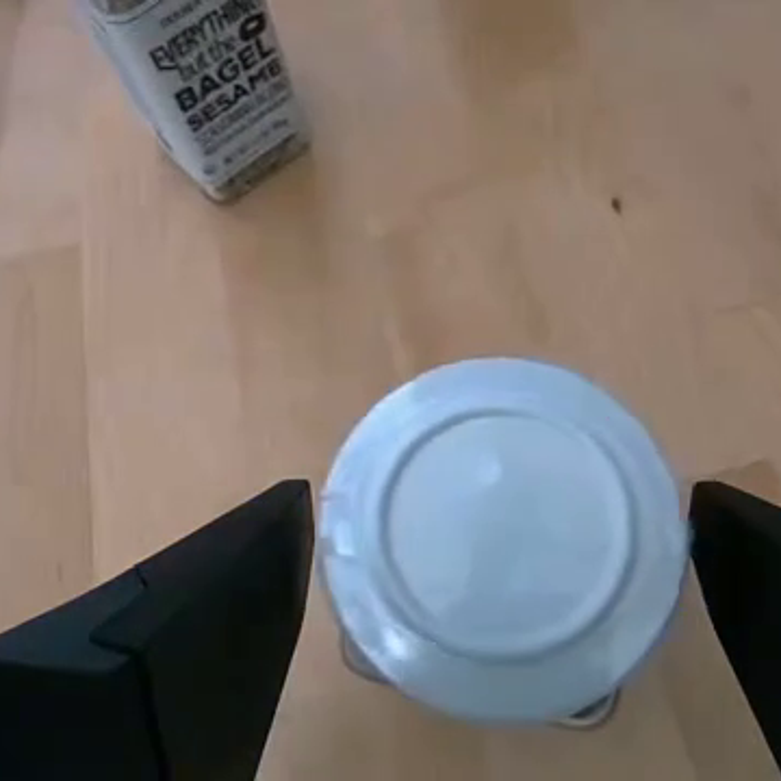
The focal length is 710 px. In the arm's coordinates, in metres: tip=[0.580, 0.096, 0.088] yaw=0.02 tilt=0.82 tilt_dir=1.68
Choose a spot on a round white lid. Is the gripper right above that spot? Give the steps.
Round white lid: at (506, 530)
Going straight down, the gripper lands at: (506, 520)
Offset right in the picture: about 0.000 m
Offset up in the picture: about -0.009 m
Picture right, in the arm's axes = (cos(yaw), sin(yaw)) = (cos(0.02), sin(0.02)) = (1.000, 0.020)
Picture up, in the arm's axes = (-sin(yaw), cos(yaw)) = (-0.020, 1.000)
Move = offset right * picture right + offset up * picture up = 0.000 * (1.000, 0.020) + (-0.009) * (-0.020, 1.000) = (0.000, -0.009) m
New position = tip + move = (0.580, 0.096) + (0.000, -0.009) = (0.580, 0.087) m
Distance to move = sqrt(0.000^2 + (-0.009)^2) = 0.009 m
Lined up (within 0.02 m)? 0.009 < 0.02, so yes
